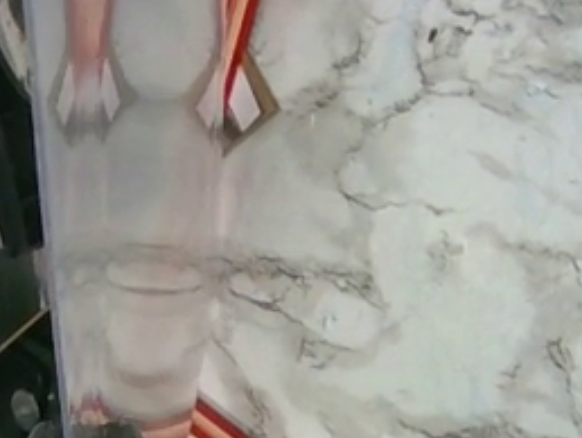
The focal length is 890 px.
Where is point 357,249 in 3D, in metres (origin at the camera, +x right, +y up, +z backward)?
(0.029, -0.015, -0.416)

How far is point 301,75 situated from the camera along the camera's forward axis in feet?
1.393

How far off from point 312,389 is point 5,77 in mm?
206

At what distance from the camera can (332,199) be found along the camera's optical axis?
0.421 metres

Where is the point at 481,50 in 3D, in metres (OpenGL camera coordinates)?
(0.072, 0.064, -0.373)

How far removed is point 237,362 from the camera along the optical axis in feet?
1.532

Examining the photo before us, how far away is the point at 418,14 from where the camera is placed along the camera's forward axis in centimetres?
38.7

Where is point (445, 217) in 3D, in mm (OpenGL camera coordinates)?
(63, -1, -388)

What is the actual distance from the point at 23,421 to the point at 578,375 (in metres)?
0.377

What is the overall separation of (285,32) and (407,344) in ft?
0.503

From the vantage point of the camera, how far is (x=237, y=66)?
0.443m

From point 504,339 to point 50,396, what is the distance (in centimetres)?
31.7

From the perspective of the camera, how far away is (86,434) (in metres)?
0.122

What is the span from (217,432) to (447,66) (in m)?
0.226

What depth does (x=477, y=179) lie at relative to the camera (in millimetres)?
379

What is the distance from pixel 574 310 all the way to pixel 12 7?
14.63 inches

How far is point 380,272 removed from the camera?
1.343 ft

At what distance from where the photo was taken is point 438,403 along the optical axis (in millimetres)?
398
